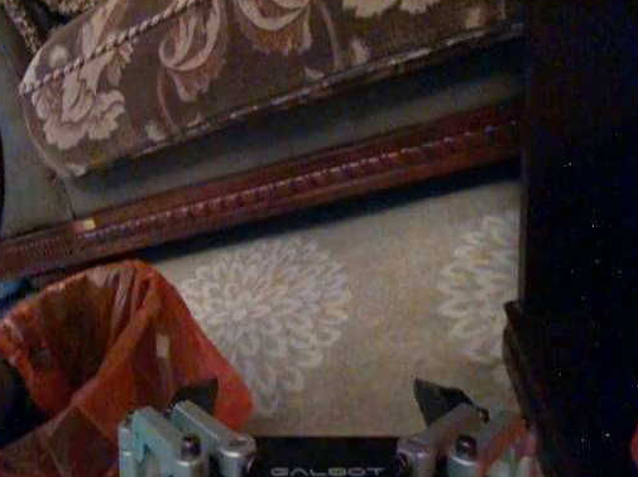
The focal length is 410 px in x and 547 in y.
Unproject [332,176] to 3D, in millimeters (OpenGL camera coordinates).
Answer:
(27, 97, -865)

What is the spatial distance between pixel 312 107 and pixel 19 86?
0.62 metres

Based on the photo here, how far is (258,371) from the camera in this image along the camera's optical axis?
700mm

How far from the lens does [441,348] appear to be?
63.9 centimetres

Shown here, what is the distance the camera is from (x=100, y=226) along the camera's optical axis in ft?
3.05

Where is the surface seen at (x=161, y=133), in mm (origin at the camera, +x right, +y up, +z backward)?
(-300, 150, -765)

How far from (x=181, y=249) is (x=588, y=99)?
2.979ft

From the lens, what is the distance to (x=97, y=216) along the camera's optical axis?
0.93 meters

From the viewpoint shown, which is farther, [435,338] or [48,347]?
[435,338]

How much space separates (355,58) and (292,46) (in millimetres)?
107

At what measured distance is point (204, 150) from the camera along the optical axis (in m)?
0.86

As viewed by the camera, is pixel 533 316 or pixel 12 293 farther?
pixel 12 293

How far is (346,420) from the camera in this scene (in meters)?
0.59

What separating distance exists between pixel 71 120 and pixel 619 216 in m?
0.88

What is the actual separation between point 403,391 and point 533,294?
0.649 ft

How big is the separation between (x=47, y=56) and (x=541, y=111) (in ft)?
2.73

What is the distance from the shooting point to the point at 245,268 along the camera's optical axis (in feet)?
3.10

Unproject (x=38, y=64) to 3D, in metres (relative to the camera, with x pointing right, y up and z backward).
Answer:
(-0.544, 0.253, -0.766)

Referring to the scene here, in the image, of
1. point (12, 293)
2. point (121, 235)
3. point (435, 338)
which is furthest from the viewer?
point (12, 293)

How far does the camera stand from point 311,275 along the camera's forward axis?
2.821 ft

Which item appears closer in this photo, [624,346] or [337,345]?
[624,346]

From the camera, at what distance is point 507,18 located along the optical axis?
2.193 ft

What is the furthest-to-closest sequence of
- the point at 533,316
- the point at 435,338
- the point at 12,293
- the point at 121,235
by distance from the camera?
the point at 12,293
the point at 121,235
the point at 435,338
the point at 533,316
